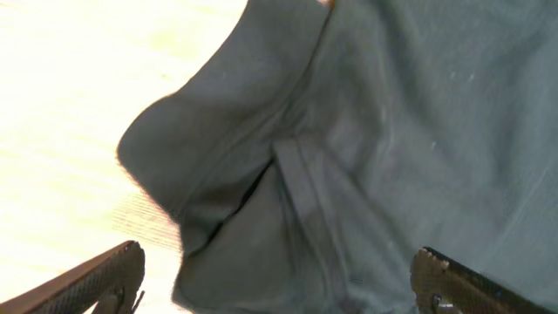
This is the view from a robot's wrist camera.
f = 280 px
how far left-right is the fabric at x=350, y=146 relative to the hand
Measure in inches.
2.0 inches to the right
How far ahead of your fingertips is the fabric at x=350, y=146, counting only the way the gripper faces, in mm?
118 millimeters
